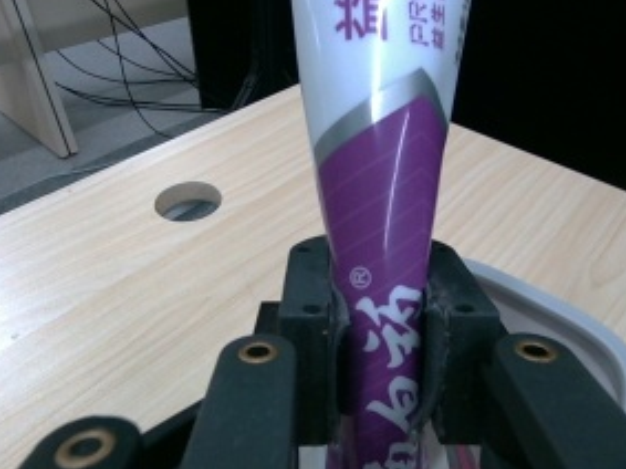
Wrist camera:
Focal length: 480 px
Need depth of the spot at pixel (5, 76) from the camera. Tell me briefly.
The spot at pixel (5, 76) is at a depth of 150.2cm.
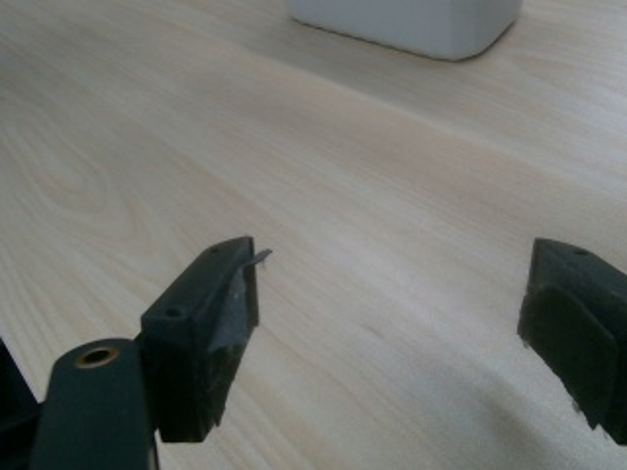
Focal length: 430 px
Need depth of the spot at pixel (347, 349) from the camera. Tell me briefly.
The spot at pixel (347, 349) is at a depth of 14.7cm.
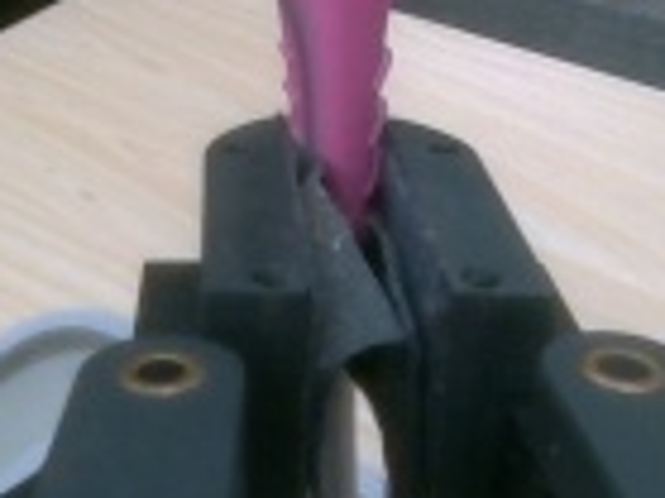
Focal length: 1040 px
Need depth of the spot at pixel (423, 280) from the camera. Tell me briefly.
The spot at pixel (423, 280) is at a depth of 8.4cm.
